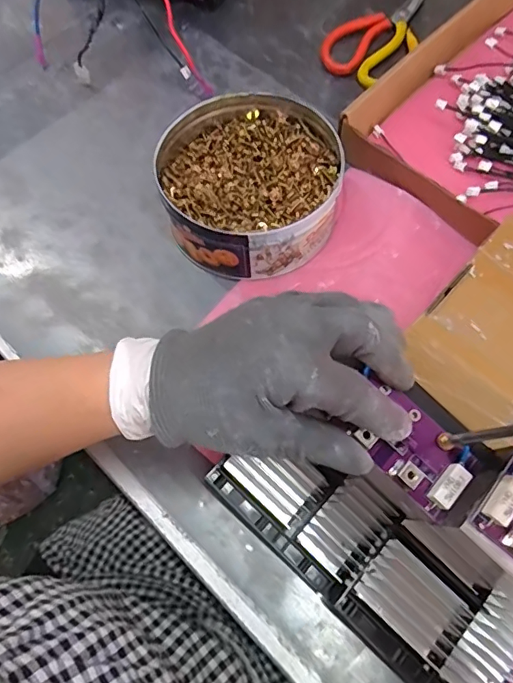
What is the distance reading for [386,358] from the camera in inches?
10.00

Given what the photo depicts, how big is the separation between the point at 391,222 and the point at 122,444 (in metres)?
0.282

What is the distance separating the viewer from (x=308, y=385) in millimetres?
228

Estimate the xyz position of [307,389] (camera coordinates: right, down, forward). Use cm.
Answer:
(2.3, 2.2, 22.9)

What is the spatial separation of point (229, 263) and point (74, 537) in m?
0.324

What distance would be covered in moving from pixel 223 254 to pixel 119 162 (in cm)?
17.6

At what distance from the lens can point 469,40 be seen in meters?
0.508

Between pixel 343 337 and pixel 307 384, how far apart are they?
3.2cm

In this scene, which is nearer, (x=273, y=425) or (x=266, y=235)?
(x=273, y=425)

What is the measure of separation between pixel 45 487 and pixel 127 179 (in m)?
0.791

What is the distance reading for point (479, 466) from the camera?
0.264 m

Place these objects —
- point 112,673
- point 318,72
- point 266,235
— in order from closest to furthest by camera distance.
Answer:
point 112,673 → point 266,235 → point 318,72

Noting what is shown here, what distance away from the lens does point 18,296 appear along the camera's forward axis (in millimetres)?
418

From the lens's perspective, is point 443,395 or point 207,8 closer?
point 443,395

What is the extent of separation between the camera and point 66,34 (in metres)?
0.543

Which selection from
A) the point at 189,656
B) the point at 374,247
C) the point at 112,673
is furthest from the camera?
the point at 374,247

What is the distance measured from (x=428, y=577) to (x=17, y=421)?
25.8 cm

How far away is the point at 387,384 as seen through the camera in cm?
26.4

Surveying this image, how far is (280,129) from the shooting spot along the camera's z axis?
43.2 centimetres

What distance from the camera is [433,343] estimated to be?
0.327 meters

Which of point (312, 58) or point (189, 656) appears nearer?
point (189, 656)

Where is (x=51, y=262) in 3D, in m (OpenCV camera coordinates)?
(-0.176, -0.068, 0.429)

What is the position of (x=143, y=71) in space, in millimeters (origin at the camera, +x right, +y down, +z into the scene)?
(-120, -286, 531)
